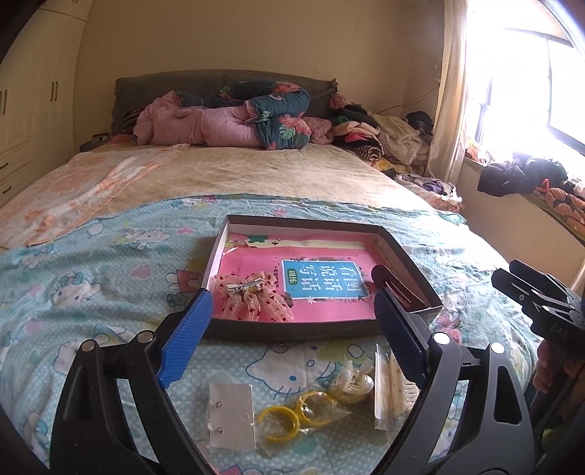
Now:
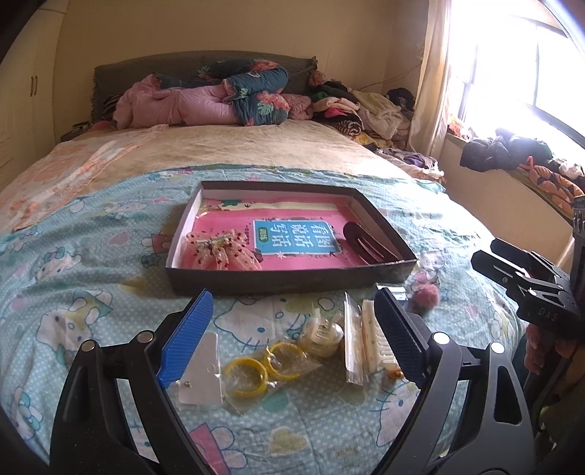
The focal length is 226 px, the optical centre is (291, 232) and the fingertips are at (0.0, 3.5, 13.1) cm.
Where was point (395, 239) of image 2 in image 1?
[421, 282]
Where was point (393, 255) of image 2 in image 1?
[420, 301]
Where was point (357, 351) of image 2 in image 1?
[384, 400]
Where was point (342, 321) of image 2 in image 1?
[373, 373]
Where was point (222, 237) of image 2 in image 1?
[253, 282]
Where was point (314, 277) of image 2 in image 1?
[345, 327]
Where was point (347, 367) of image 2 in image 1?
[376, 415]
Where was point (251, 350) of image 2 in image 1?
[282, 398]
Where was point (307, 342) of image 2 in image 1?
[338, 392]
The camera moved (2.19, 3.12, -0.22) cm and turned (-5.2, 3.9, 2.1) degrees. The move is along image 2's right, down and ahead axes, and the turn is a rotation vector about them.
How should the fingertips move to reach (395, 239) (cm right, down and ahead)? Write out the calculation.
Same point in image 1: (421, 282)
Lens distortion: too large to triangulate
Depth ≈ 31.4 cm
Right of the camera ≈ 15.5 cm
Down from the camera ≈ 1.0 cm
From the fingertips = (right, down, depth) - fingertips = (15.5, 1.0, 31.4) - (0.0, 3.5, 13.1) = (15.5, -2.5, 18.3) cm
If I closed now, would that point be between the fingertips? no
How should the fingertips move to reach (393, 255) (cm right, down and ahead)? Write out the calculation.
Same point in image 1: (420, 301)
Lens distortion: too large to triangulate
Depth ≈ 27.8 cm
Right of the camera ≈ 13.5 cm
Down from the camera ≈ 3.1 cm
From the fingertips = (right, down, depth) - fingertips = (13.5, 3.1, 27.8) - (0.0, 3.5, 13.1) = (13.5, -0.4, 14.7) cm
If I closed now, would that point be between the fingertips? no
